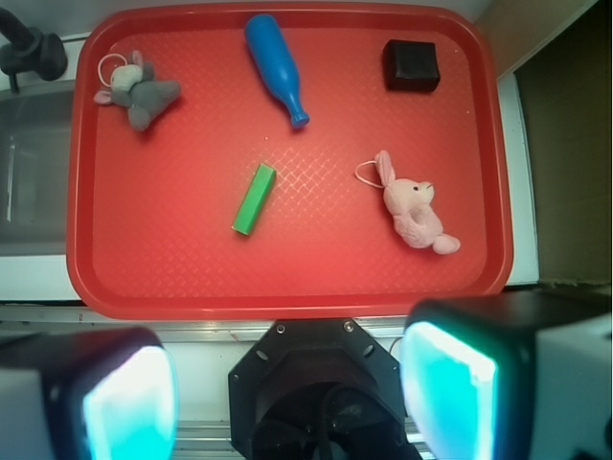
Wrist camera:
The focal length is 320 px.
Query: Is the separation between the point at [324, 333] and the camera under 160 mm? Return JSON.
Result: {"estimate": false}
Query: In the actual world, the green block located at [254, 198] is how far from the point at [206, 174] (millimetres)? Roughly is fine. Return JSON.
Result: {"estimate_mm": 57}
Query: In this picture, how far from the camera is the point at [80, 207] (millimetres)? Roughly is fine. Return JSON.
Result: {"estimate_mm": 269}
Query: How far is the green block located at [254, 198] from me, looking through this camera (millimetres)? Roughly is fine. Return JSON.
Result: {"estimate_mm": 259}
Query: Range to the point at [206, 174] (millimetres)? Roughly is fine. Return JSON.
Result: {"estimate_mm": 283}
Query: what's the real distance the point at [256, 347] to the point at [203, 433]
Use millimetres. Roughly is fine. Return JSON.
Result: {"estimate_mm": 93}
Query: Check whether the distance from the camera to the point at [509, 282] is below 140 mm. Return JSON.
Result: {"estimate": false}
